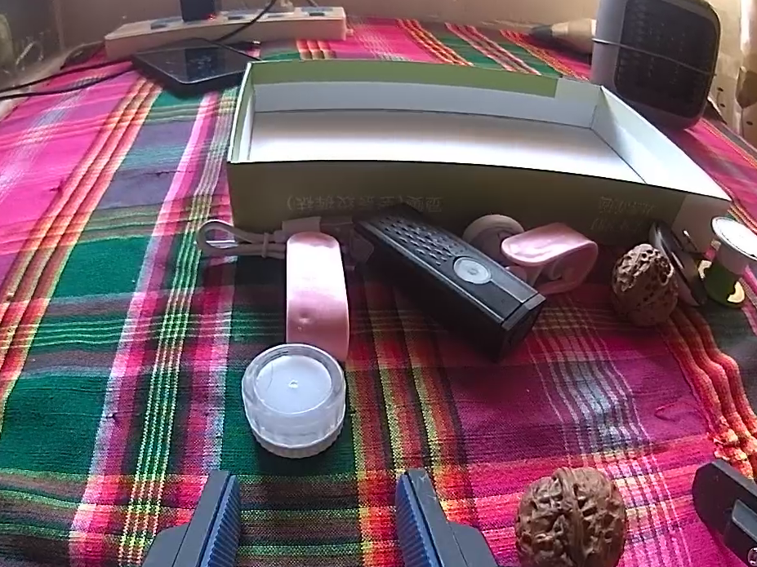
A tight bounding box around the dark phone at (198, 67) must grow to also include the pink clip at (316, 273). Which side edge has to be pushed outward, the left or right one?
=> right
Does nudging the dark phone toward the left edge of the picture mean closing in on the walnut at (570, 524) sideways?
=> no
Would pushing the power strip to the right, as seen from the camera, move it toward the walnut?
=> yes
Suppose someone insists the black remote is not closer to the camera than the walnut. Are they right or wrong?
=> right
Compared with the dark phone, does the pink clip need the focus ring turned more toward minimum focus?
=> yes
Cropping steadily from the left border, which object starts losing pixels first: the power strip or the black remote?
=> the power strip
